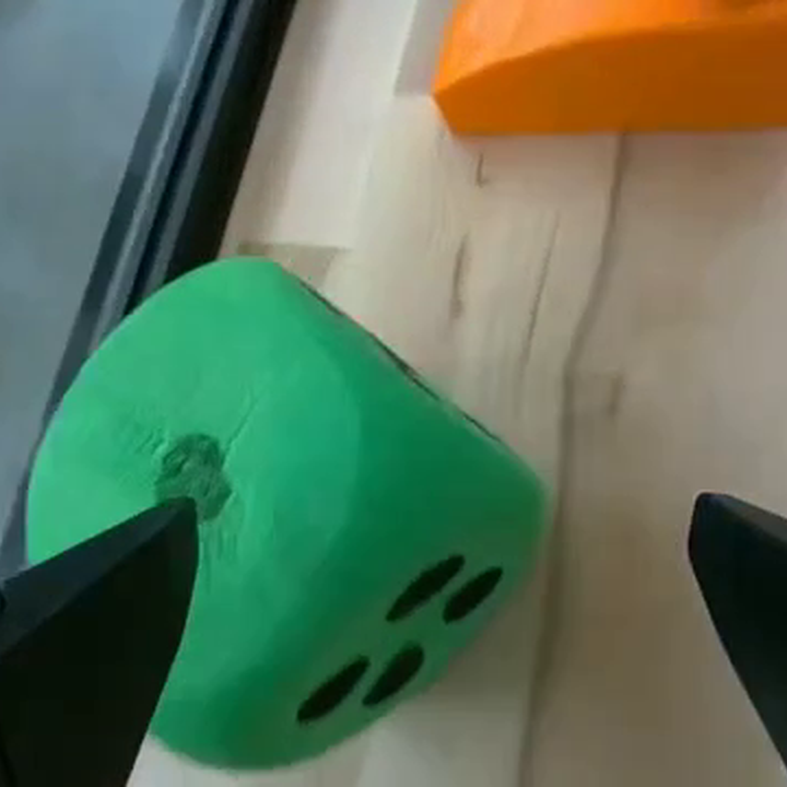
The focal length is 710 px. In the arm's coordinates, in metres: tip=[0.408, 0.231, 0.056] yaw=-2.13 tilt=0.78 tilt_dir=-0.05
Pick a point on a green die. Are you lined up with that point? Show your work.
Green die: pixel (280, 514)
Where the gripper would land, going straight down: (449, 523)
Error right in the picture ≈ -0.020 m
Error up in the picture ≈ 0.000 m
Picture right, in the arm's axes = (cos(yaw), sin(yaw)) = (cos(-2.13), sin(-2.13)) = (-0.531, -0.848)
Picture up, in the arm's axes = (-sin(yaw), cos(yaw)) = (0.848, -0.531)
Move = error right × picture right + error up × picture up = -0.020 × (-0.531, -0.848) + 0.000 × (0.848, -0.531) = (0.011, 0.017) m
Goal = tip + move = (0.408, 0.231) + (0.011, 0.017) = (0.419, 0.248) m
Distance to move = √(0.011² + 0.017²) = 0.02025 m
Lined up (within 0.02 m)? 0.02025 ≥ 0.02, so no
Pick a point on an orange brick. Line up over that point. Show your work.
Orange brick: pixel (621, 62)
Where the gripper would land, going straight down: (449, 523)
Error right in the picture ≈ 0.032 m
Error up in the picture ≈ 0.107 m
Picture right, in the arm's axes = (cos(yaw), sin(yaw)) = (cos(-2.13), sin(-2.13)) = (-0.531, -0.848)
Picture up, in the arm's axes = (-sin(yaw), cos(yaw)) = (0.848, -0.531)
Move = error right × picture right + error up × picture up = 0.032 × (-0.531, -0.848) + 0.107 × (0.848, -0.531) = (0.074, -0.084) m
Goal = tip + move = (0.408, 0.231) + (0.074, -0.084) = (0.482, 0.147) m
Distance to move = √(0.074² + (-0.084)²) = 0.112 m
Lined up to begin with (within 0.02 m)? 0.112 ≥ 0.02, so no
